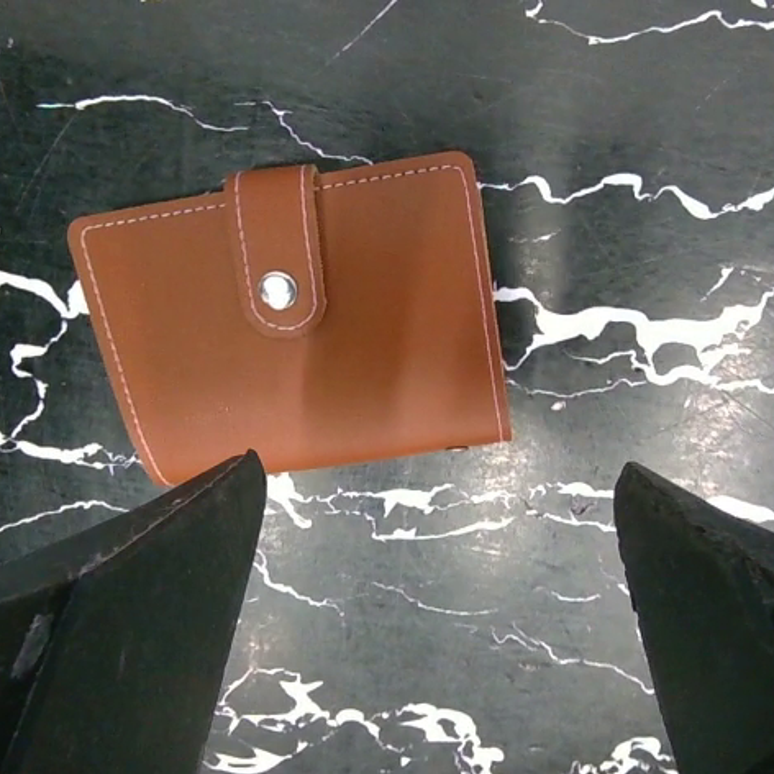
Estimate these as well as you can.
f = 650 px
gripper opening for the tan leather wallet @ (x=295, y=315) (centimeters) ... 10.4
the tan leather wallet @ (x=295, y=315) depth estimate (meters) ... 0.163
